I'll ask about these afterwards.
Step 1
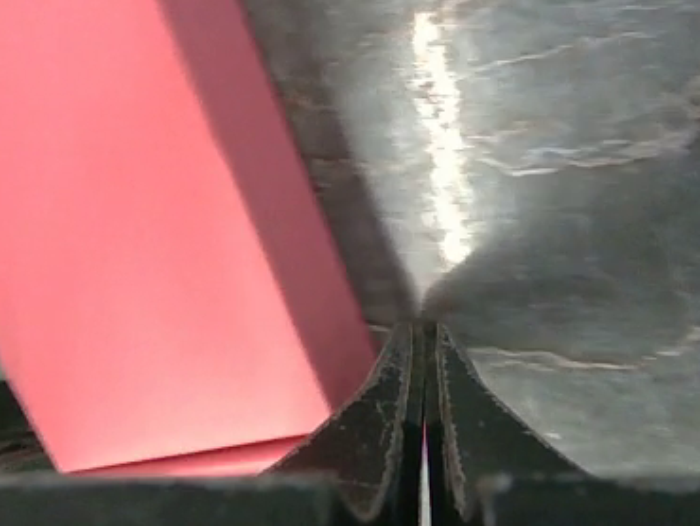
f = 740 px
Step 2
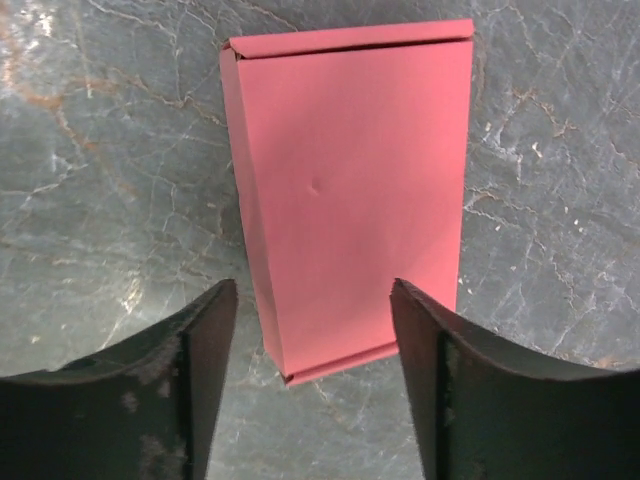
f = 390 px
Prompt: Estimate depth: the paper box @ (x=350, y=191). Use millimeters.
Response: about 134 millimetres

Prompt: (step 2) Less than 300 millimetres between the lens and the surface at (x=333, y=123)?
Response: yes

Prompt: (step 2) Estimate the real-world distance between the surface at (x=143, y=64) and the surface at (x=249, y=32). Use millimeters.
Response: about 36 millimetres

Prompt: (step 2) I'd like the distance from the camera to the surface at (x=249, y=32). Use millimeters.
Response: about 131 millimetres

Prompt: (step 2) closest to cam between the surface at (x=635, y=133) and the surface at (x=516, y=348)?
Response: the surface at (x=516, y=348)

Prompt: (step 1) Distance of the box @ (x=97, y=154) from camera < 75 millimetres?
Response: no

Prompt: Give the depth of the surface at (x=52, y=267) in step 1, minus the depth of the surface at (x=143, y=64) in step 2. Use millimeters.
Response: 29 millimetres

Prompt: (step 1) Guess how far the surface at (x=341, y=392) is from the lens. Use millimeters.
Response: about 142 millimetres

